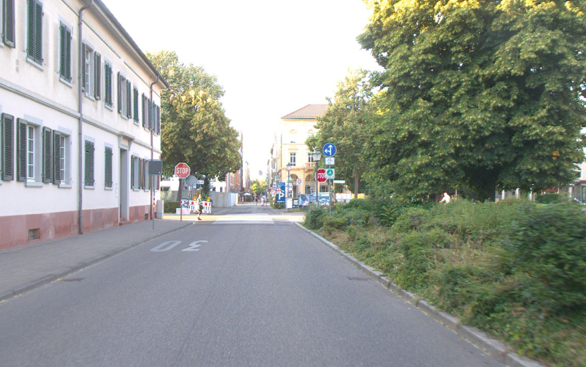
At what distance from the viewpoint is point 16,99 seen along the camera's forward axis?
1569 centimetres

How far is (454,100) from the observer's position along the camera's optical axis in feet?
83.4

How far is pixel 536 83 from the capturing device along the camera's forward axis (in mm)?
24072

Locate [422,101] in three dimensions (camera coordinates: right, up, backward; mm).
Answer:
(5415, 3257, -24863)

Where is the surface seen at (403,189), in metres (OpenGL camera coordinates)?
(4.61, -0.23, -24.86)

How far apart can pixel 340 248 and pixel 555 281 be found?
1172 cm

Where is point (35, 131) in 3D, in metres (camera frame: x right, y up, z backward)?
(-7.69, 1.49, -17.46)

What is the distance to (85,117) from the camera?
21.9 m

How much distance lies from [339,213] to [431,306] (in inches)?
733

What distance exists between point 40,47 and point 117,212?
410 inches

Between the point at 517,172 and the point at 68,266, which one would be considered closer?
the point at 68,266

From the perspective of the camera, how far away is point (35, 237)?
17230 millimetres

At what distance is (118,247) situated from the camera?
58.6 feet

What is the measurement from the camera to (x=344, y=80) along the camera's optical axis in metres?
68.8

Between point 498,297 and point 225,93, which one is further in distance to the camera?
point 225,93

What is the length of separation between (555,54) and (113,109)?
1846cm

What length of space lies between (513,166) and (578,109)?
4541 mm

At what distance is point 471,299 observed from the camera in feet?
24.9

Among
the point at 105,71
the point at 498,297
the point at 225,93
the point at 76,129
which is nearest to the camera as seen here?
the point at 498,297

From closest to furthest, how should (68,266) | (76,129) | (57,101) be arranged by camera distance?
(68,266) < (57,101) < (76,129)

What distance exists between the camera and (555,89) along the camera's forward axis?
925 inches

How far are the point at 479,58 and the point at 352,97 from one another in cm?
4208

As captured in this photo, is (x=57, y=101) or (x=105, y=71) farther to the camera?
(x=105, y=71)
